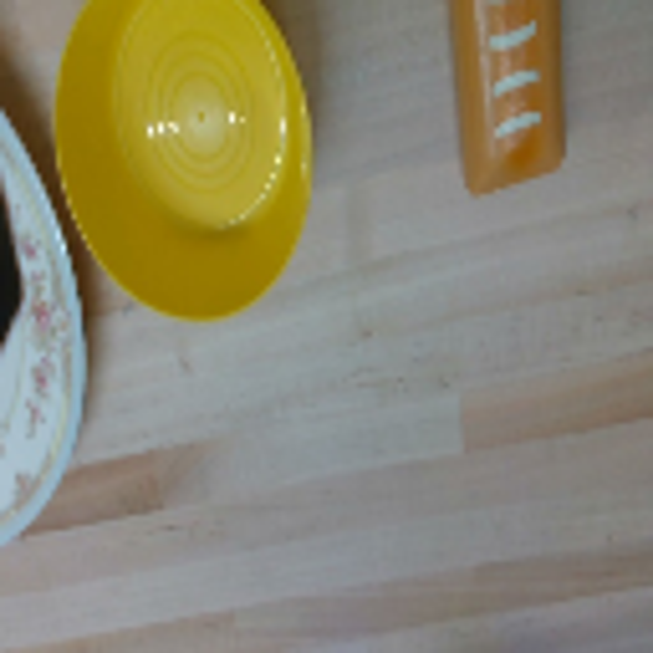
Is the distance from the camera to the spot at (441, 196) smaller than the distance from the camera to the spot at (308, 548)? Answer yes or no. Answer: yes
Can you estimate how far the spot at (522, 349) is from the spot at (385, 221)? Report lengths in cm. Reply in plain English. Answer: Estimated: 9.9 centimetres.
What's the z-distance of the spot at (385, 221) from the camera? Report lengths in cm. Reply in plain English. Answer: Roughly 33.3 centimetres from the viewpoint.
Now find how far the spot at (482, 369) is from the spot at (308, 548). Report lengths in cm. Reply in plain English. Answer: It's about 14.1 centimetres.
Where along the depth axis is the spot at (482, 369), counting from the camera? Report lengths in cm. Reply in plain English. Answer: 36.4 centimetres, roughly.
From the spot at (191, 176), how far is the spot at (441, 196)? Report lengths in cm. Reply in plain English. Answer: It's about 12.9 centimetres.
